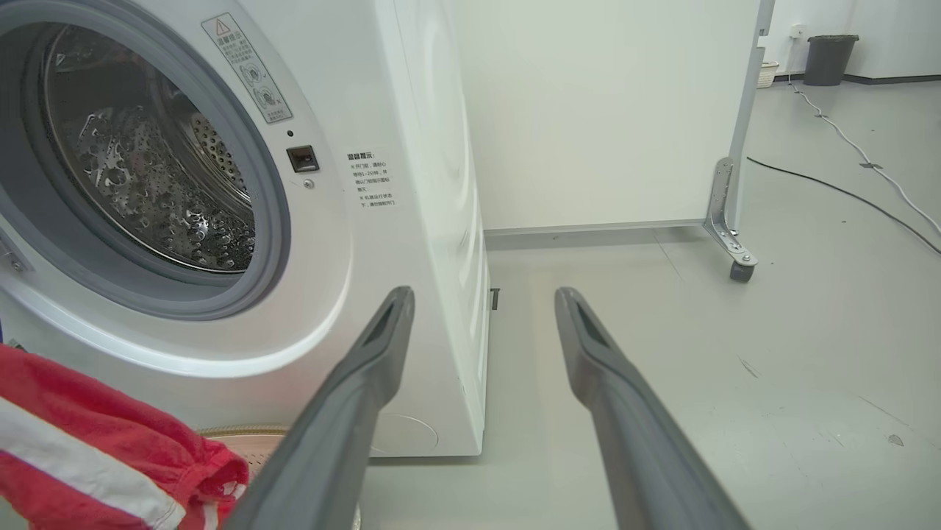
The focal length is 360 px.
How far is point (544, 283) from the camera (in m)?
0.862
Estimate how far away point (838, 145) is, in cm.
133.7
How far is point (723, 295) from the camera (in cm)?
75.1
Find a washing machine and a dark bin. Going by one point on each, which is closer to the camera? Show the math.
Washing machine: at (250, 101), depth ≈ 26.6 cm
Dark bin: at (831, 46), depth ≈ 211.7 cm
Compare the depths: 26.6 < 211.7
Answer: washing machine
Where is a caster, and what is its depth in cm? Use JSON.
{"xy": [739, 273], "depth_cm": 76.6}
